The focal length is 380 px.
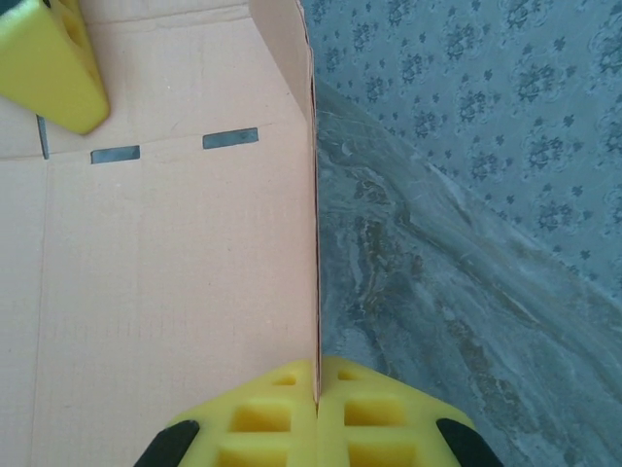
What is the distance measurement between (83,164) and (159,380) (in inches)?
3.26

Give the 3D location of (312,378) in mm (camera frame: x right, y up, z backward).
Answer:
(0, -31, -80)

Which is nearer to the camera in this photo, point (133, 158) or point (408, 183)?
point (133, 158)

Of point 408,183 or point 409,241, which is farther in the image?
point 408,183

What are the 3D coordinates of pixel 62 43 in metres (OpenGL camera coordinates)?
(-0.080, 0.061, -0.120)

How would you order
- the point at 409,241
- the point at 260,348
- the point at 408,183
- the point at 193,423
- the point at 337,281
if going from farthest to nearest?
the point at 408,183
the point at 409,241
the point at 337,281
the point at 260,348
the point at 193,423

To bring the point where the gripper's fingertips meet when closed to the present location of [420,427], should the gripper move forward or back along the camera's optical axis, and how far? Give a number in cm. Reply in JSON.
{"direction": "back", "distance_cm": 3.2}

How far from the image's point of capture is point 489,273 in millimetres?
463

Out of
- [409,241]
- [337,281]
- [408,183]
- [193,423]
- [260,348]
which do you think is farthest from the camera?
[408,183]

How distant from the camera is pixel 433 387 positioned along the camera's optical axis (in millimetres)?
358

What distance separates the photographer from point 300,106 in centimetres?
12.8

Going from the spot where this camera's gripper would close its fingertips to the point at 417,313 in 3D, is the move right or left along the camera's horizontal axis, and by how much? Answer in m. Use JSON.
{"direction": "right", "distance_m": 0.113}

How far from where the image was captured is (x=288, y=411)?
70 millimetres

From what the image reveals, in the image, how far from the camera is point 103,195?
0.137 metres

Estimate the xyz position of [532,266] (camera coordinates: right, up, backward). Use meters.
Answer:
(0.281, -0.041, -0.482)

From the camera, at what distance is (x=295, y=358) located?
121 mm

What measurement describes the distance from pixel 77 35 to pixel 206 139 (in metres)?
0.057

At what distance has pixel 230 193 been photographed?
5.16 inches

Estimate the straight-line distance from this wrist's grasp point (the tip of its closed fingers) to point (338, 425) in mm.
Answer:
32

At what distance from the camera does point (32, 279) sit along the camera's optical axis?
0.443 ft

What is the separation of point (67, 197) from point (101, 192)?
0.53 inches

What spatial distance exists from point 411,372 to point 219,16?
337 mm

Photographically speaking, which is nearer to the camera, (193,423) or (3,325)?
(193,423)

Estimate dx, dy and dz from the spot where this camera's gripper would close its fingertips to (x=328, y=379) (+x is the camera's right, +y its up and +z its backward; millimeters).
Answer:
(2, 5, 15)

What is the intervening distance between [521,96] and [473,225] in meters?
0.172

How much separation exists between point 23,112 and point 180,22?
6.9 cm

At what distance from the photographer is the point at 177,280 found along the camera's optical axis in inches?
5.09
